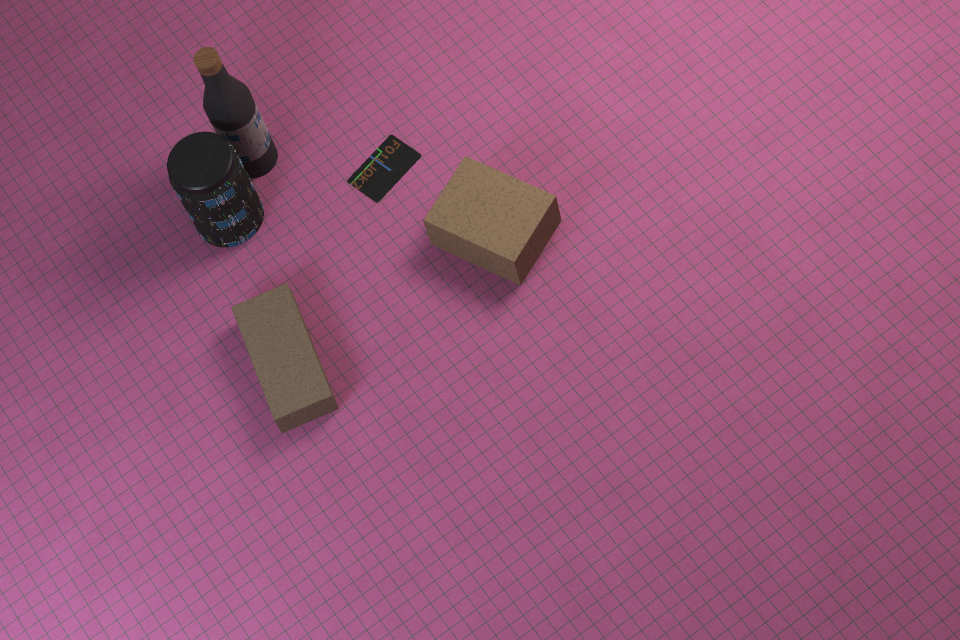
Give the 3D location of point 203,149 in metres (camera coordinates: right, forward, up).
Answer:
(-0.331, 2.292, 0.204)

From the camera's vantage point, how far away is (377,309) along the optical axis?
2331 mm

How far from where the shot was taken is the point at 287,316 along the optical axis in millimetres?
2298

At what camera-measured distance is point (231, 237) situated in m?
2.372

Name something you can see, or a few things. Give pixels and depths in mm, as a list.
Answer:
- box (493,220): 2290 mm
- jar (215,189): 2279 mm

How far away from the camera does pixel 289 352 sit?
227.6 cm

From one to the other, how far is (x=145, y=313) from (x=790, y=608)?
0.867 metres

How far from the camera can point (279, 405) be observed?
7.373 ft

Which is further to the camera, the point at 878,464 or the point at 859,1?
the point at 859,1

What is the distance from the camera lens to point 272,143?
7.953 feet

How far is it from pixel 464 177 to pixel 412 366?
0.238 m

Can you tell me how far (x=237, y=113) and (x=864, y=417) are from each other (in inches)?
32.47

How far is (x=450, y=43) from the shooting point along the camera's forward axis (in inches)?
97.87

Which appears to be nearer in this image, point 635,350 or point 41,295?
point 635,350

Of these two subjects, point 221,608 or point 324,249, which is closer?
point 221,608

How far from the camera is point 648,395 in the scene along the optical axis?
7.315ft

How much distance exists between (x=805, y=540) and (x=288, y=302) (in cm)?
67.3

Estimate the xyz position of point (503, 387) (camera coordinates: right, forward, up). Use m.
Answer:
(0.028, 2.261, -0.080)
